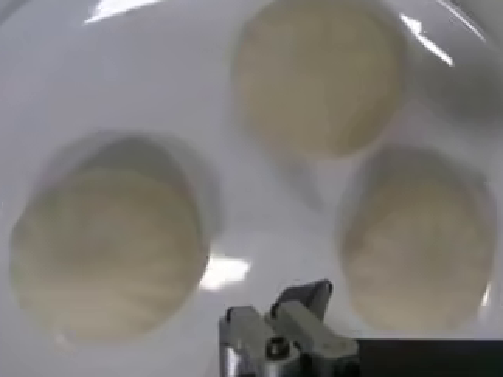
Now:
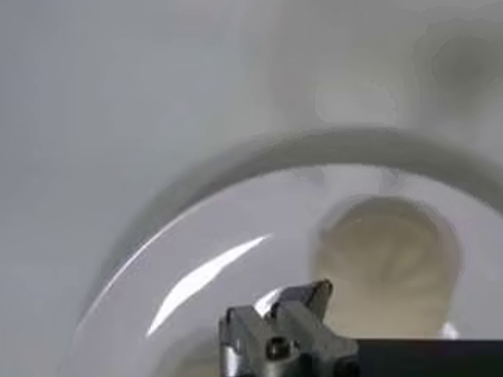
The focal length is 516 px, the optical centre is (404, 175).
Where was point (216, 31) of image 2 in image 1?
out of view
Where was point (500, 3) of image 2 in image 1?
out of view
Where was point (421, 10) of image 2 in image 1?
out of view
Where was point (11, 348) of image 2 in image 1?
out of view
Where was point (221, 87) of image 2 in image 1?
out of view
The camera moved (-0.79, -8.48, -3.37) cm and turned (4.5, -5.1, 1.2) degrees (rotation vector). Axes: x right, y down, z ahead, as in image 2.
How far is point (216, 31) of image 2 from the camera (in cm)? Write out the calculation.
In image 1: out of view, so can't triangulate
Depth by eye ≈ 31.2 cm
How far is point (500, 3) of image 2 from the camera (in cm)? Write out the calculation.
In image 1: out of view, so can't triangulate
Depth by eye ≈ 32.8 cm
